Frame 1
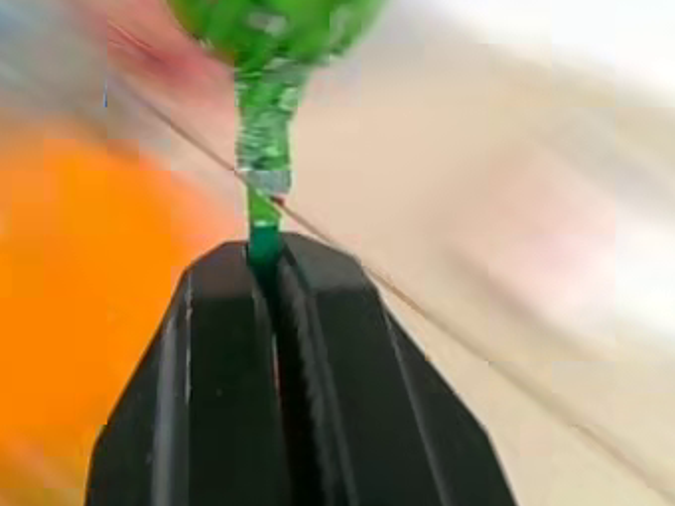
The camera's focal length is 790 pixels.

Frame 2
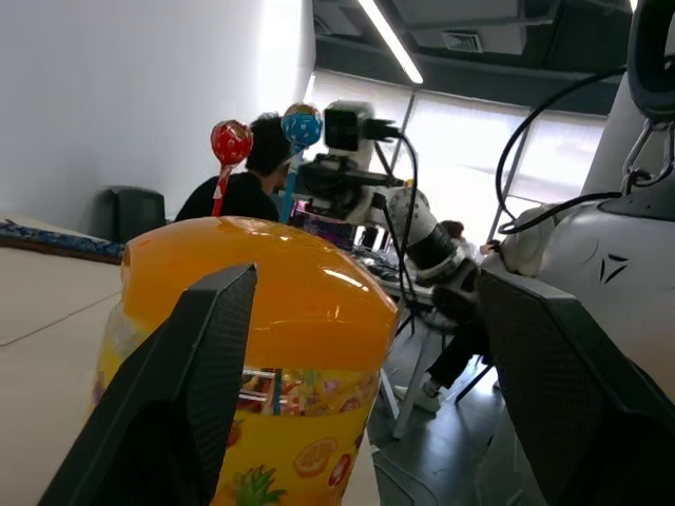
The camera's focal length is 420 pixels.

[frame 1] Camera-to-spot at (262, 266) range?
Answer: 9.2 cm or so.
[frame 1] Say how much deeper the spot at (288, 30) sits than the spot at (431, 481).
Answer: Roughly 3.1 cm farther from the camera.
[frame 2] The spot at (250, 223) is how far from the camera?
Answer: Approximately 19.1 cm.
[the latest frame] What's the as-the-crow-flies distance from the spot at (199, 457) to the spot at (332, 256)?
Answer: Looks like 12.5 cm.
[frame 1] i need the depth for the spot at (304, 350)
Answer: Depth: 7.3 cm.
